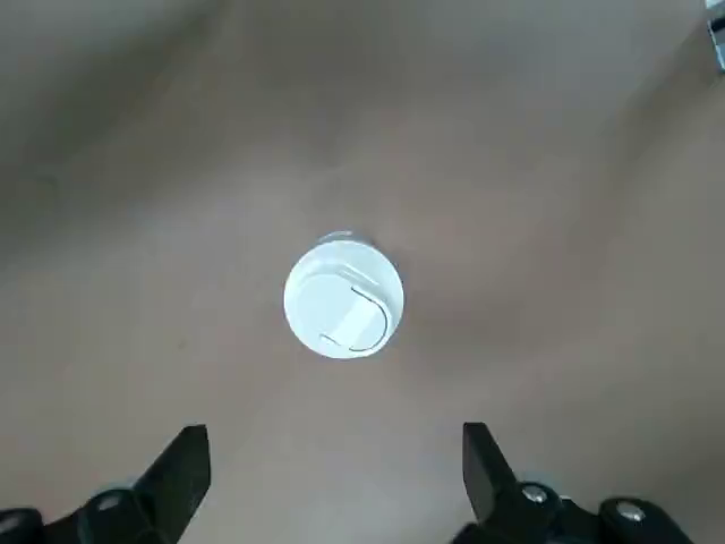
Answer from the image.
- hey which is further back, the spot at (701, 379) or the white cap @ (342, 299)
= spot at (701, 379)
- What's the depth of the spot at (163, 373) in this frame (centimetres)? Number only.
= 44.9
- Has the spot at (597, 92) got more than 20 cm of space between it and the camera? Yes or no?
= Yes.
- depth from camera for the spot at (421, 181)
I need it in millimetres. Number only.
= 435
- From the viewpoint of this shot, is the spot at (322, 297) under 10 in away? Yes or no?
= Yes.
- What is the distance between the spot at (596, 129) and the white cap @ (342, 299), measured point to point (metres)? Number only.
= 0.379
